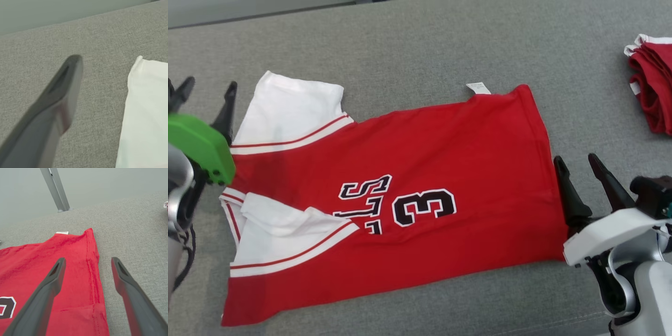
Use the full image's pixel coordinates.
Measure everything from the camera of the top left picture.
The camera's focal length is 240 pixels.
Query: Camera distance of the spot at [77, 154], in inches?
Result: 8.5 inches.
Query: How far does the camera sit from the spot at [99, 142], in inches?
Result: 8.5 inches.
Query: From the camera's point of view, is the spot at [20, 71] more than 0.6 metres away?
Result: Nope.
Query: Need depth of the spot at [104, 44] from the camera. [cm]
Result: 27.9 centimetres.
